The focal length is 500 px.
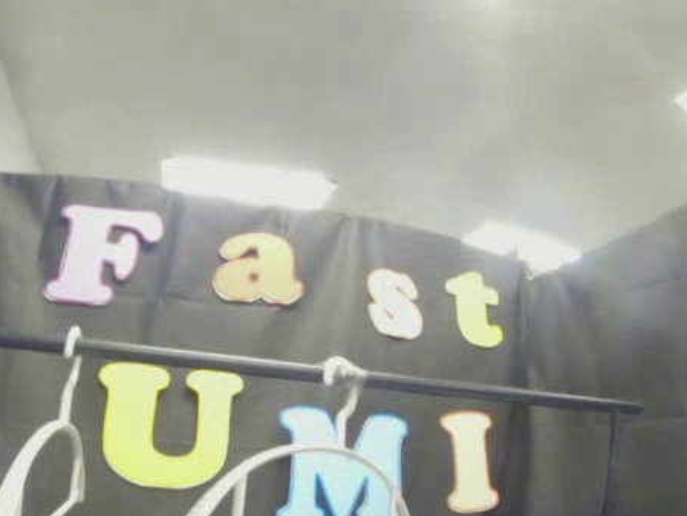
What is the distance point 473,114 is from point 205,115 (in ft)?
4.295

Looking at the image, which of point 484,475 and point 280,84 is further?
point 280,84

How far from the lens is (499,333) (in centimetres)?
142.1

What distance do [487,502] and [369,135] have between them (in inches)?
77.72

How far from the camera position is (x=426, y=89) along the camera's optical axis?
216.7cm

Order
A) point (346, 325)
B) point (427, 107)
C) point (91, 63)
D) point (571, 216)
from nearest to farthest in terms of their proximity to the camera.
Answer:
point (346, 325) < point (91, 63) < point (427, 107) < point (571, 216)

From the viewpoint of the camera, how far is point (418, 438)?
1.131 metres

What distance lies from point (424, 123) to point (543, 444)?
1.751 metres

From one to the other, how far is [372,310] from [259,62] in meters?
1.443

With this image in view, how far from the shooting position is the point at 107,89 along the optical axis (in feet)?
6.812

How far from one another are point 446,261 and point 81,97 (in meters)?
1.900

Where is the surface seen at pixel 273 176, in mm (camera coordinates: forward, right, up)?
(2722, -370, 525)

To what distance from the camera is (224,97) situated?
2.238 m

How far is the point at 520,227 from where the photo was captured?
2.809 m

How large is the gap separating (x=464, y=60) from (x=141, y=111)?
156.4 cm

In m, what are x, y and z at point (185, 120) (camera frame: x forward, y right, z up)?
(2.351, -0.741, 0.836)

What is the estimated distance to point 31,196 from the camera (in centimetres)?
110.3

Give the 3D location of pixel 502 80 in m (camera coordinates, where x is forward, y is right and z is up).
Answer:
(2.035, 0.781, 0.947)

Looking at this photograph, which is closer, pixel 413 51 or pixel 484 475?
pixel 484 475

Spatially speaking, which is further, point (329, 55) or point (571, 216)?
point (571, 216)

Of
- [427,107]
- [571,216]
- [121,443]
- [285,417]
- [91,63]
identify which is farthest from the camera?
[571,216]

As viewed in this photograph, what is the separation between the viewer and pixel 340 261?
1346 millimetres

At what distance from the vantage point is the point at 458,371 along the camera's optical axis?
1307 mm
